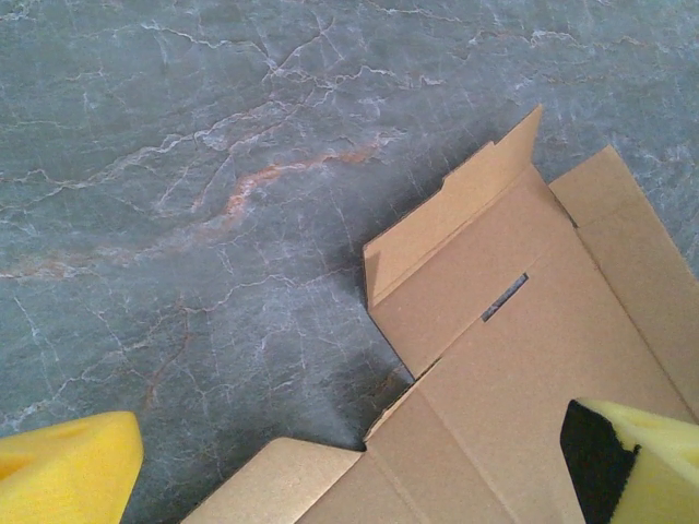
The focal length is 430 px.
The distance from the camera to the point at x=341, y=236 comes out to 20 cm.
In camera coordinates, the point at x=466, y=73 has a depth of 24 cm.
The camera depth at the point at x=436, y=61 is 24 cm.
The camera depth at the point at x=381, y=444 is 19 cm.
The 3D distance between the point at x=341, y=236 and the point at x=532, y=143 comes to 12 cm.
